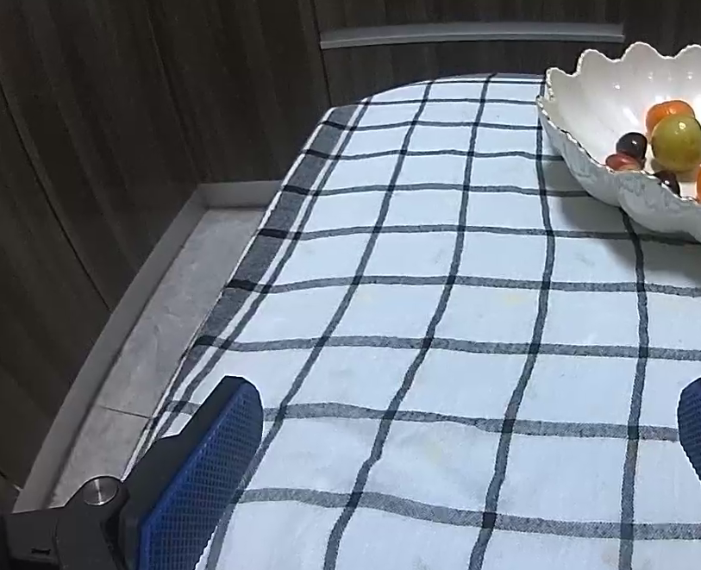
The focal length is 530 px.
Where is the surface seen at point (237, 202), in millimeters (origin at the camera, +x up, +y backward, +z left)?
(200, -1302, 288)

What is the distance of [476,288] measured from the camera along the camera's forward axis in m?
0.326

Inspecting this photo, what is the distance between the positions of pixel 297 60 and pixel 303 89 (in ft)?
0.213

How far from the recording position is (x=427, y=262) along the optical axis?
1.150ft

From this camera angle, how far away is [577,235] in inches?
13.52

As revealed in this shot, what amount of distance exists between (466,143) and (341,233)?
155 millimetres

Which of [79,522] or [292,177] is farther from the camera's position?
[292,177]

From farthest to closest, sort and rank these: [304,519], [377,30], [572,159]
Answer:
[377,30]
[572,159]
[304,519]

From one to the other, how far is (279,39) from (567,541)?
1.014 meters

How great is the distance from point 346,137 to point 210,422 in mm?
429

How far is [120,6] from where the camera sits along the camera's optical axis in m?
0.893

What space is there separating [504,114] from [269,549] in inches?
17.11

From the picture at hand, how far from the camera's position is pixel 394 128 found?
1.610 feet

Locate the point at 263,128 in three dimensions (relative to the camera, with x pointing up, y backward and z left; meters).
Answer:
(0.339, -1.139, 0.203)

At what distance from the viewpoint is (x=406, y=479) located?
0.240 meters

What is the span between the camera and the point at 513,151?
1.424 ft

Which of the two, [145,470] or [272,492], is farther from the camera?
[272,492]

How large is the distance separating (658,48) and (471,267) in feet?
2.610

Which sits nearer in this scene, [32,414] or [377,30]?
[32,414]

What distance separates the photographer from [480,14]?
2.807ft

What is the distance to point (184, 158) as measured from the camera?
3.964 feet

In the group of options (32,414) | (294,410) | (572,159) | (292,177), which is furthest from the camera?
(32,414)

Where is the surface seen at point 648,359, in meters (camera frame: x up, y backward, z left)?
(-0.045, -0.258, -0.162)
